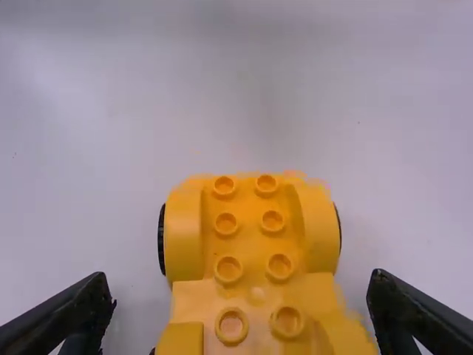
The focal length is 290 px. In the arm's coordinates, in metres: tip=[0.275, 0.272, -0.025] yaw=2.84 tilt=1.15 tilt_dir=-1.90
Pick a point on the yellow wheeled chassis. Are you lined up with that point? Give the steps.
Yellow wheeled chassis: pixel (250, 237)
Where the gripper would land if lowered straight down: (239, 287)
Error right in the picture ~ 0.004 m
Error up in the picture ~ 0.015 m
Picture right, in the arm's axes = (cos(yaw), sin(yaw)) = (cos(2.84), sin(2.84)) = (-0.955, 0.297)
Picture up, in the arm's axes = (-sin(yaw), cos(yaw)) = (-0.297, -0.955)
Move = error right * picture right + error up * picture up = 0.004 * (-0.955, 0.297) + 0.015 * (-0.297, -0.955) = (-0.008, -0.013) m
Goal = tip + move = (0.275, 0.272) + (-0.008, -0.013) = (0.267, 0.259) m
Length of the move = sqrt((-0.008)**2 + (-0.013)**2) = 0.015 m
Lined up (within 0.02 m)? 0.015 < 0.02, so yes
